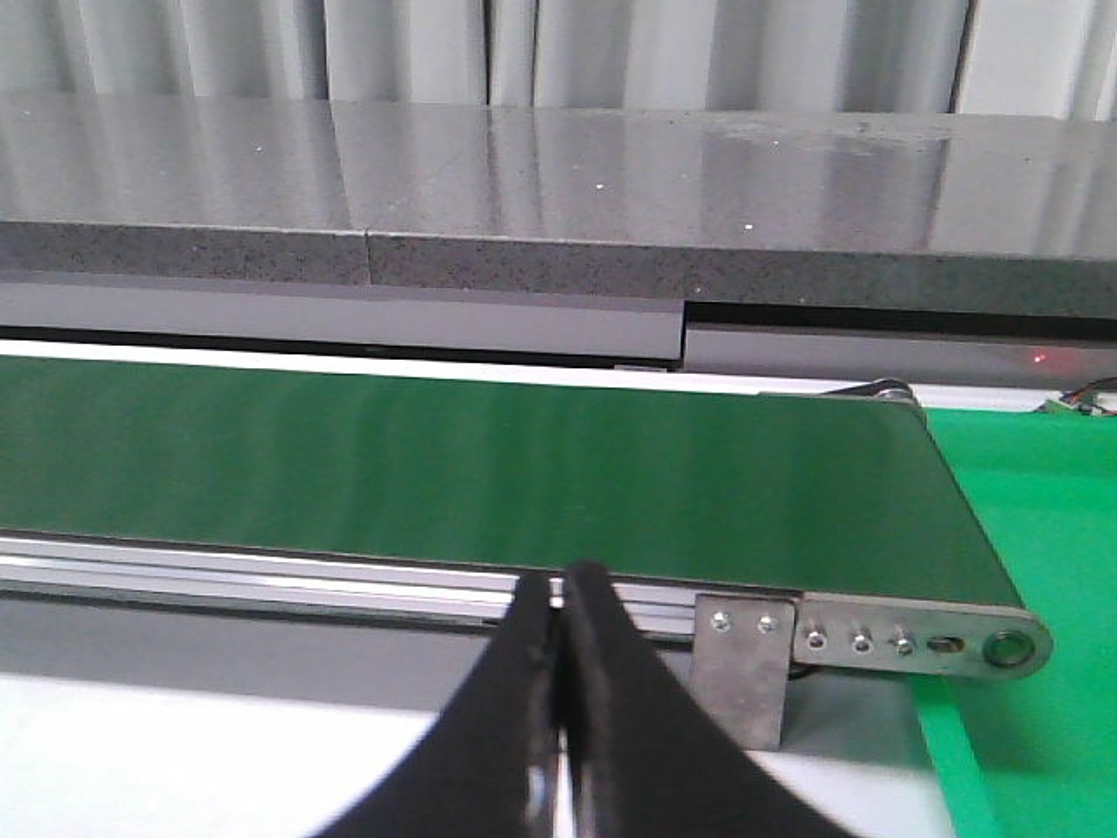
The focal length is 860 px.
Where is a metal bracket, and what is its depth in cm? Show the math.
Pixel: (742, 632)
Endpoints: (692, 666), (786, 676)
Size in pixels = √((786 − 692)² + (676 − 666)²) = 95 px
Real size ≈ 3.3 cm
Depth = focal length × real size / size in pixels = 860 × 3.3 / 95 = 29.9 cm
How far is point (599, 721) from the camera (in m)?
0.077
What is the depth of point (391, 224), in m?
0.624
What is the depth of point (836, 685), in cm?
35.1
